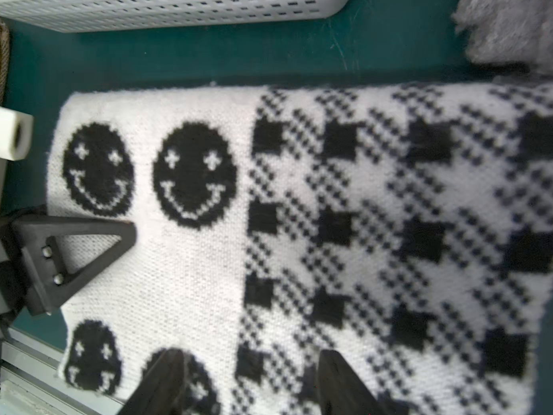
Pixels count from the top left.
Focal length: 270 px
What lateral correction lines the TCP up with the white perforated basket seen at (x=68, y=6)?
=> left: 12.9 centimetres
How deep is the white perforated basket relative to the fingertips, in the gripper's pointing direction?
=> approx. 17.4 centimetres
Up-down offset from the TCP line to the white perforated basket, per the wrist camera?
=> up: 12.9 centimetres
